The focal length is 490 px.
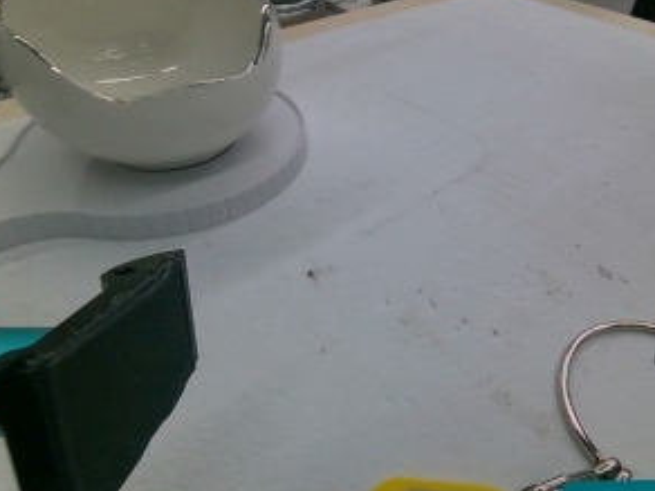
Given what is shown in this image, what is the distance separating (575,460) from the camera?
0.544ft

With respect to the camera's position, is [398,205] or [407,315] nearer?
[407,315]

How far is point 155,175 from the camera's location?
0.898 feet

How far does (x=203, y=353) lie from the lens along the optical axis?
0.21 meters

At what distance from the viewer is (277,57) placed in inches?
10.34

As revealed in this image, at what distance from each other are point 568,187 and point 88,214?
0.877 ft

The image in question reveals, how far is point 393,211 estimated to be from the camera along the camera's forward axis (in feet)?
0.89

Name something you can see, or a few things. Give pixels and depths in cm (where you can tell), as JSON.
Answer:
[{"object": "ring", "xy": [588, 364]}, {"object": "bowl", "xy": [137, 77], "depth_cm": 30.8}]

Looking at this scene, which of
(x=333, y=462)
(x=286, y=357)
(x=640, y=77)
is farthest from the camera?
(x=640, y=77)

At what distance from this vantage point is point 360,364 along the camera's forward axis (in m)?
0.20

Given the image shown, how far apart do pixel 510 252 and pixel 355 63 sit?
24.7cm

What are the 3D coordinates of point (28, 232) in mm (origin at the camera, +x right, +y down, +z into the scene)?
(-146, -7, 254)

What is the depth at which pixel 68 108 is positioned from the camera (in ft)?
0.74

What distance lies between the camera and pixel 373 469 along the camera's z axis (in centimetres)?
16.8

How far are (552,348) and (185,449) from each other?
0.15 meters

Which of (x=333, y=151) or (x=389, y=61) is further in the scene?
(x=389, y=61)

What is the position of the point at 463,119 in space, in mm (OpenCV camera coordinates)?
(99, -92, 347)

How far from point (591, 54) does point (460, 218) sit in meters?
0.30
